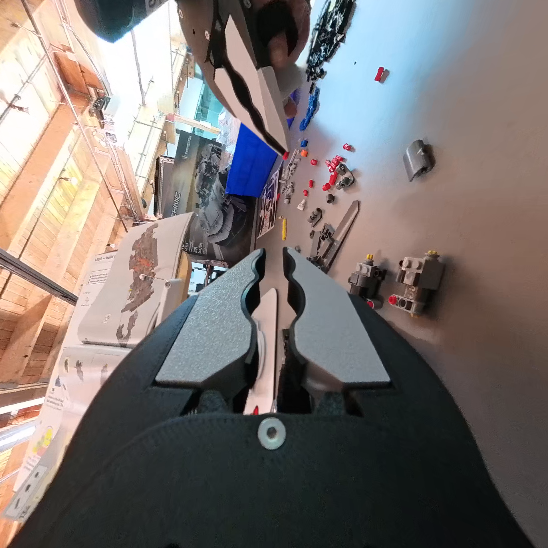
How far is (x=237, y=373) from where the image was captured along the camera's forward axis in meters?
0.069

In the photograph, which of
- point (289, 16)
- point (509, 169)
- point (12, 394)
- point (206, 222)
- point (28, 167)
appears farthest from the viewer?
point (28, 167)

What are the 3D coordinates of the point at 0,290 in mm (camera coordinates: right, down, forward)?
(-3684, 217, 3096)

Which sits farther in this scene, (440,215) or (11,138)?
(11,138)

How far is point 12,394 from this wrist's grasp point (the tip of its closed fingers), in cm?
440.6

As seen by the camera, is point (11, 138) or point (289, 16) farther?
point (11, 138)

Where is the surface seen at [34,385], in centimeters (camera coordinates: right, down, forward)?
(-401.4, 186.0, 384.7)

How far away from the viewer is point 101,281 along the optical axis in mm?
478

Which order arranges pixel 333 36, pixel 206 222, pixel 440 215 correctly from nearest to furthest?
pixel 440 215 → pixel 333 36 → pixel 206 222

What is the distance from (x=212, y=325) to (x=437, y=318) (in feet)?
0.407

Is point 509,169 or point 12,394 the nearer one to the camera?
point 509,169

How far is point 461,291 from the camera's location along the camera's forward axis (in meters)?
0.120

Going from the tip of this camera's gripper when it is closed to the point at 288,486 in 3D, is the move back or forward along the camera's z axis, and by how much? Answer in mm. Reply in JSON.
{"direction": "back", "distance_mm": 110}

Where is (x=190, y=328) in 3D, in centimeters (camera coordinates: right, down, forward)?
(-2.9, 1.9, 7.9)

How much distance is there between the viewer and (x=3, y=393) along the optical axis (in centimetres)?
276.9

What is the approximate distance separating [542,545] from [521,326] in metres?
0.076

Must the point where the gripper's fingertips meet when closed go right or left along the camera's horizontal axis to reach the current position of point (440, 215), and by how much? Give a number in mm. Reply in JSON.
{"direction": "right", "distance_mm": 100}

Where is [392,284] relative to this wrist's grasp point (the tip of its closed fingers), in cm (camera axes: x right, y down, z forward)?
(8.4, 2.3, 1.2)

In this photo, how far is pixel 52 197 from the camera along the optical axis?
12.641ft

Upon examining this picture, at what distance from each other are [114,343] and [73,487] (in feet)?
1.306

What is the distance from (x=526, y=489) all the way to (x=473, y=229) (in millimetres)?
110

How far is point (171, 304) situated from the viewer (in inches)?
13.96

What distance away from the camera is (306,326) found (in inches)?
3.14

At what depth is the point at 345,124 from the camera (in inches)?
10.48

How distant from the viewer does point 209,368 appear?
6.6 cm

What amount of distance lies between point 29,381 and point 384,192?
242.62 inches

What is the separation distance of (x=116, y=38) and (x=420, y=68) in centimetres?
23.6
